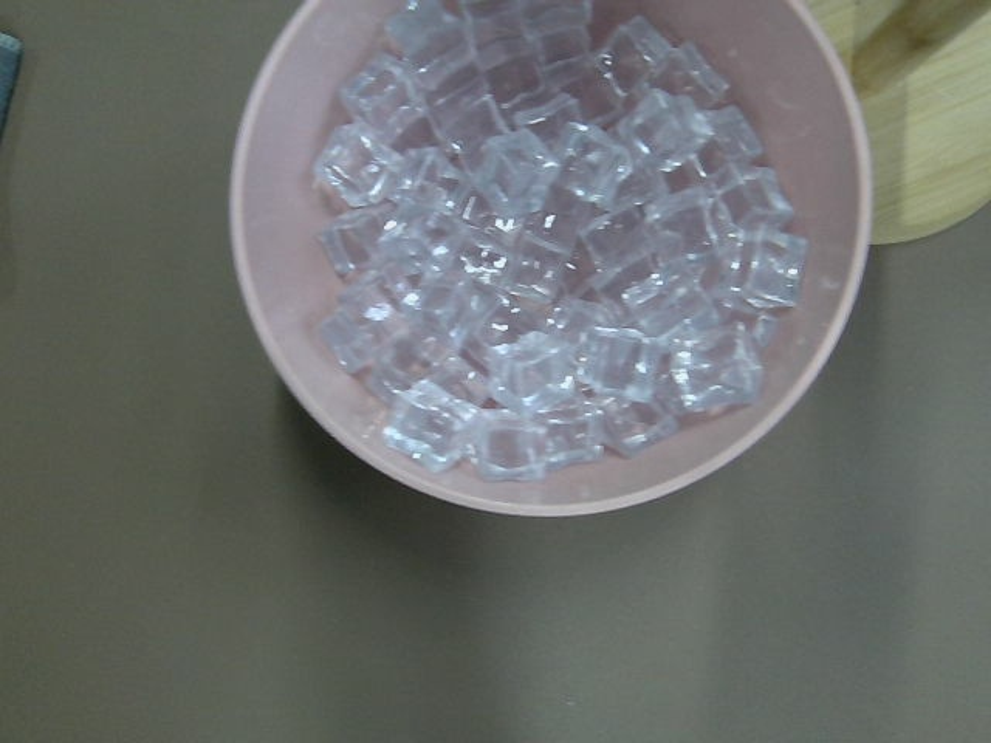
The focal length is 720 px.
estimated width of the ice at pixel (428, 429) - 2.9 centimeters
